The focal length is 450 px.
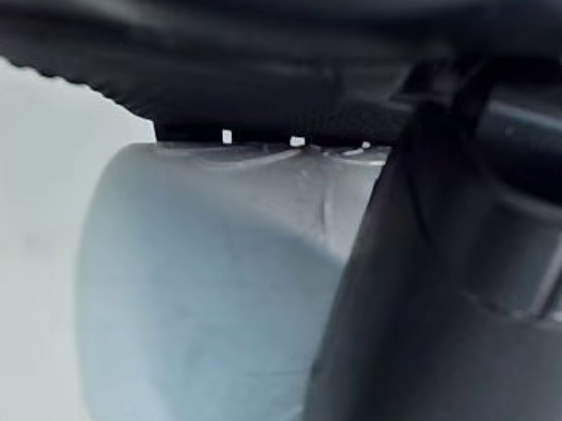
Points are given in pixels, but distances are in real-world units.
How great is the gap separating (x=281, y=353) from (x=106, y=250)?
0.037 metres

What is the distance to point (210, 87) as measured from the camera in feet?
0.218

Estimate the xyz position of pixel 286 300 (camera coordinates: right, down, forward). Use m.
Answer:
(0.001, 0.016, 0.081)

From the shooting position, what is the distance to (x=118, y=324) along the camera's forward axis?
0.279ft

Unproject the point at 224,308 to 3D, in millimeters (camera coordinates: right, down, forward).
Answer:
(-10, 18, 83)

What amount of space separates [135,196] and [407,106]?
5.2 cm

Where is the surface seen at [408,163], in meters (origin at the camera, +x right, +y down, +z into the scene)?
(0.017, -0.006, 0.060)

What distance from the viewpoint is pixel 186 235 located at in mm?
85

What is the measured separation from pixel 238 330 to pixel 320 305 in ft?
0.052

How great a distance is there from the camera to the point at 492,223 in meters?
0.047

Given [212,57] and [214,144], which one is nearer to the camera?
[212,57]

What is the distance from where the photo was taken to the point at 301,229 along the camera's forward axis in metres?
0.083

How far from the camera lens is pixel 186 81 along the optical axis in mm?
66

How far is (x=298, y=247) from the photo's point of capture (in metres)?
0.082

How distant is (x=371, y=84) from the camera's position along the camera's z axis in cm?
6.1

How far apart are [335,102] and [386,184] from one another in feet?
0.047

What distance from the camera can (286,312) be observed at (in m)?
0.081

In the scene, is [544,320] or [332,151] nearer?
[544,320]

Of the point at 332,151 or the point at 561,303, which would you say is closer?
the point at 561,303

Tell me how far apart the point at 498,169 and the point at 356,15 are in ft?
0.080
